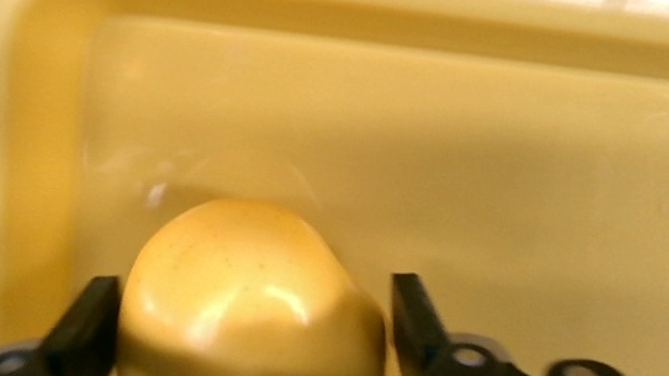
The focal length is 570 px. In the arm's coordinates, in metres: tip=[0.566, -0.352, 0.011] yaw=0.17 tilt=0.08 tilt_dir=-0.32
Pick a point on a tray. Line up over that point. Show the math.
Tray: at (529, 140)
Spot straight below the gripper: (257, 320)
Gap right in the picture: about 0.087 m
Gap up in the picture: about 0.048 m
Picture right, in the arm's axes = (cos(yaw), sin(yaw)) = (cos(0.17), sin(0.17)) = (0.986, 0.169)
Picture up, in the arm's axes = (-sin(yaw), cos(yaw)) = (-0.169, 0.986)
Move = gap right * picture right + gap up * picture up = 0.087 * (0.986, 0.169) + 0.048 * (-0.169, 0.986) = (0.078, 0.062) m
New position = tip + move = (0.566, -0.352) + (0.078, 0.062) = (0.644, -0.290) m
Distance to move = sqrt(0.078^2 + 0.062^2) = 0.100 m
Lined up before moving (within 0.02 m)? 0.100 >= 0.02, so no
